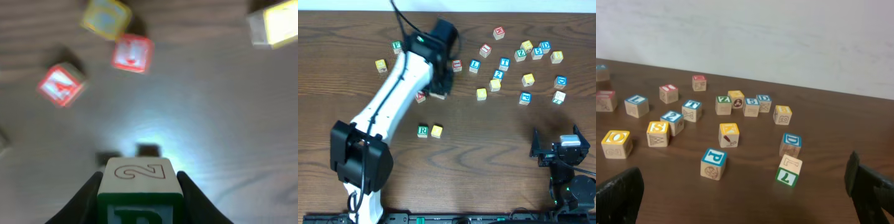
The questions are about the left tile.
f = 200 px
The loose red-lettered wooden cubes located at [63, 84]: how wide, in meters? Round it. 0.04 m.
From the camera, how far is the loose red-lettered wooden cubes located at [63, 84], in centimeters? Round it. 19 cm.
